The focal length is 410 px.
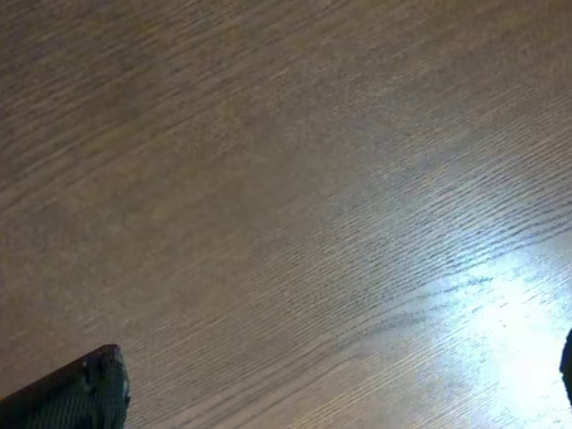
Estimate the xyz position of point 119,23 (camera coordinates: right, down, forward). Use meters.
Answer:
(-0.077, -0.090, 0.200)

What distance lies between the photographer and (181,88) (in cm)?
20.8

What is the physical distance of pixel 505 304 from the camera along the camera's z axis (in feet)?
0.83

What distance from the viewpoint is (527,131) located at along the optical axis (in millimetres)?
230

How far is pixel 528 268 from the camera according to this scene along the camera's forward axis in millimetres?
249

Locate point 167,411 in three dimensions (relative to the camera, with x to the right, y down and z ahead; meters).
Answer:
(-0.069, 0.116, 0.245)

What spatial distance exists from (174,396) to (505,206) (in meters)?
0.23

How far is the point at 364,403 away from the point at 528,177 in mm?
175

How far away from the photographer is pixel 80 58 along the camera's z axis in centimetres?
20.2

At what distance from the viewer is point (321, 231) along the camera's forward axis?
0.23 m

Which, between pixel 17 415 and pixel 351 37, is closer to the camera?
pixel 17 415

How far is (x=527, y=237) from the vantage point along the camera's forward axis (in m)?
0.24

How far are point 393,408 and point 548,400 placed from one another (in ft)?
0.39

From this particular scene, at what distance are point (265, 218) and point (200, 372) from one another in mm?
99

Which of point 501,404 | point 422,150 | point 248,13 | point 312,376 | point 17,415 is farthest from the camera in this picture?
point 501,404

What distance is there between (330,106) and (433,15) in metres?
0.07

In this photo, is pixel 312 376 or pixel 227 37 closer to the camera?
pixel 227 37

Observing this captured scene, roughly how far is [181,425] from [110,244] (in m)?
0.12

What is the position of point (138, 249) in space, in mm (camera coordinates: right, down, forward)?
(-77, 18, 223)

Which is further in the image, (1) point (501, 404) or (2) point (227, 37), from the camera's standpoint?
(1) point (501, 404)

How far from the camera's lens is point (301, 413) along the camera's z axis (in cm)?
25.5

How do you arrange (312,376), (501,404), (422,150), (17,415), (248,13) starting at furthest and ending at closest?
(501,404), (312,376), (422,150), (248,13), (17,415)

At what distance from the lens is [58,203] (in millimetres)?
215
